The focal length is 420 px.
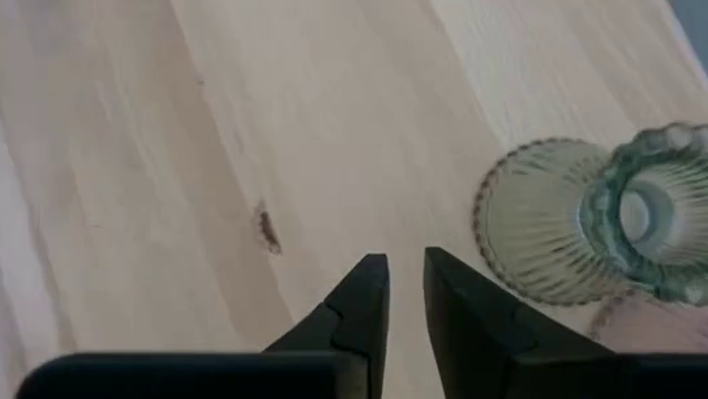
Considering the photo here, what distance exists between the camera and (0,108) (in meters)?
0.401

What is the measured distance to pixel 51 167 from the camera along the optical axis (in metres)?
0.387

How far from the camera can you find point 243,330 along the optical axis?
34.7 centimetres

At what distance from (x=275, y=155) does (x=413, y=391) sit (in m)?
0.122

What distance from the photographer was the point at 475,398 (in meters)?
0.070

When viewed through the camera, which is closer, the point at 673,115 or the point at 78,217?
the point at 673,115

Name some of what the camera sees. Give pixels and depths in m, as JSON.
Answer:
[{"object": "green holder", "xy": [616, 221], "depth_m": 0.130}]

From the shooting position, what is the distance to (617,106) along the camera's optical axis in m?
0.177

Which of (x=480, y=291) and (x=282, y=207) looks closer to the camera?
(x=480, y=291)

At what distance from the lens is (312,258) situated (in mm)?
194

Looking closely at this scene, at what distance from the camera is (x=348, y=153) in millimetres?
195

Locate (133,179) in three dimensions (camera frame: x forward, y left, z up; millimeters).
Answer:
(373, 192, 18)

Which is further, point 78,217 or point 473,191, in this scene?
point 78,217

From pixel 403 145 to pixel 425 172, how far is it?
0.052ft

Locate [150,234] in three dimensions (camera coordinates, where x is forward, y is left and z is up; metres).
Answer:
(0.366, 0.174, -0.029)

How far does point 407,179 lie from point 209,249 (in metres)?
0.227

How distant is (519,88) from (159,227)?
30.8 cm

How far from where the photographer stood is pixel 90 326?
1.209 ft
